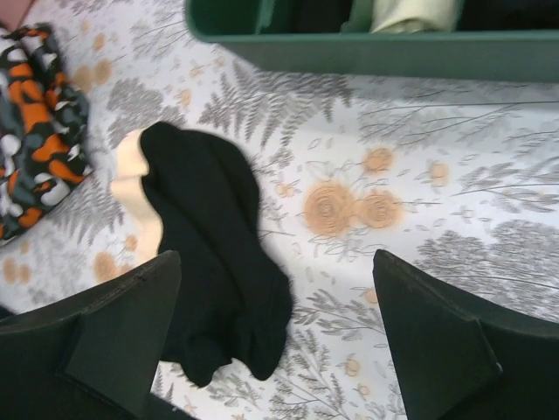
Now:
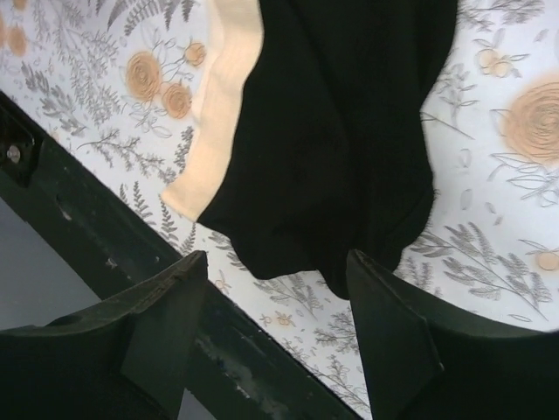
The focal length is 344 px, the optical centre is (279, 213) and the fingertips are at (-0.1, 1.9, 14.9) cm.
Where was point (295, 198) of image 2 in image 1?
[199, 313]
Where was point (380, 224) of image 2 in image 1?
[258, 312]
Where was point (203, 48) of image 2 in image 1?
[134, 237]
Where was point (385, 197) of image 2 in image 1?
[253, 292]
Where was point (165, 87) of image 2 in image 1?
[118, 270]
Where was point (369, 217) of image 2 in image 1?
[249, 309]
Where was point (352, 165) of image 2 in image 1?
[227, 278]
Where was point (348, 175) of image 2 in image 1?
[226, 286]
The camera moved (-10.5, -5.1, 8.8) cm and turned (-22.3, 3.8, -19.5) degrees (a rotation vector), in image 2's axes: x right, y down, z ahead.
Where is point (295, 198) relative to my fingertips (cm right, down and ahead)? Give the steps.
Match in image 1: (199, 313)
Lens distortion: small
Corrected for the turn = (199, 313) rotated by (22.3, -3.8, 19.5) degrees = (170, 143)
Disparity in x = 170 - 295 = -125 px
Pixels from centre = 170 - 279 = -109 px
Depth = (focal length * move right - pixels from centre * move ahead) / disparity = (344 * (-10.5) - (-109) * 8.8) / (-125) = (-3612 - (-959.2)) / (-125) = -2652.8 / (-125) = 21.2 cm
Right of the camera = (x - centre x) * depth / focal length = (295 - 279) * 21.2 / 344 = 1.0 cm
Down from the camera = (y - centre y) * depth / focal length = (198 - 213) * 21.2 / 344 = -0.9 cm
Offset = (right, down, depth) - fingertips = (1.0, -0.9, 21.2) - (-0.1, 1.9, 14.9) = (1.1, -2.8, 6.3) cm
Between the fingers? no
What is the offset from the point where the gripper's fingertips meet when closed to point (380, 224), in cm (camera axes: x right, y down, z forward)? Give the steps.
Match in image 1: (258, 312)
Lens distortion: small
Corrected for the turn = (258, 312) rotated by (22.3, -3.8, 19.5) degrees = (227, 162)
Disparity in x = 227 - 380 = -153 px
Pixels from centre = 227 - 279 = -52 px
Depth = (focal length * move right - pixels from centre * move ahead) / disparity = (344 * (-10.5) - (-52) * 8.8) / (-153) = (-3612 - (-457.6)) / (-153) = -3154.4 / (-153) = 20.6 cm
Right of the camera = (x - centre x) * depth / focal length = (380 - 279) * 20.6 / 344 = 6.0 cm
Down from the camera = (y - centre y) * depth / focal length = (224 - 213) * 20.6 / 344 = 0.7 cm
Offset = (right, down, depth) - fingertips = (6.0, 0.7, 20.6) - (-0.1, 1.9, 14.9) = (6.1, -1.2, 5.7) cm
Between the fingers? no
